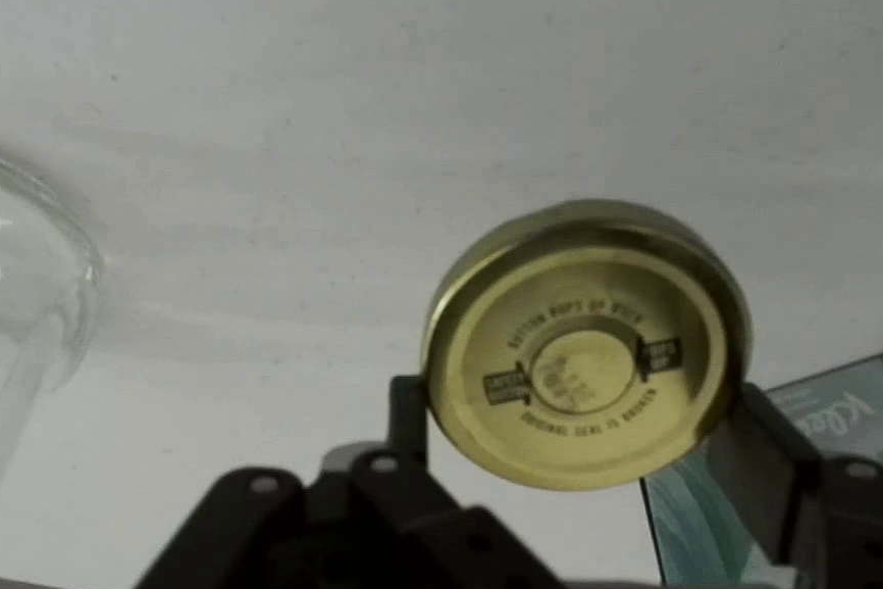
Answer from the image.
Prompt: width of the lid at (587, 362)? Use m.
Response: 0.067

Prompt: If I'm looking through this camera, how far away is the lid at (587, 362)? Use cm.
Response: 15.9

